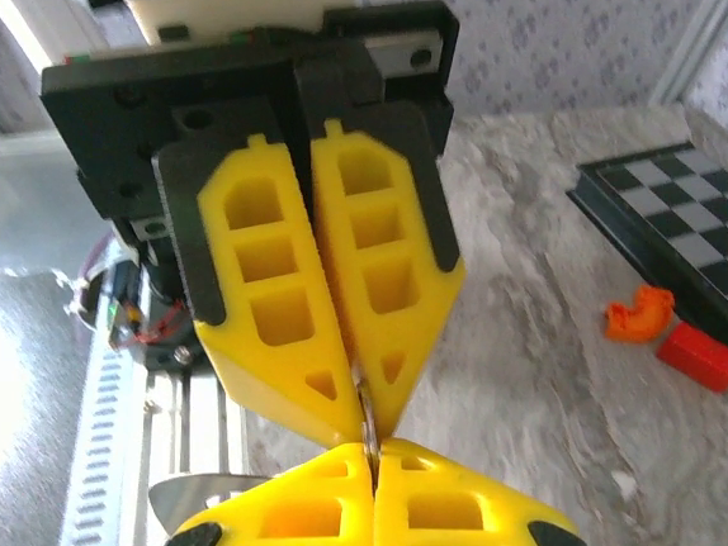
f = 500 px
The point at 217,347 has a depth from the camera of 90 mm.
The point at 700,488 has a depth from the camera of 385 mm.
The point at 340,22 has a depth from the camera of 121 mm.
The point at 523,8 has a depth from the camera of 678 mm.
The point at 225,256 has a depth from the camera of 94 mm.
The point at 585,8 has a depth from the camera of 698 mm.
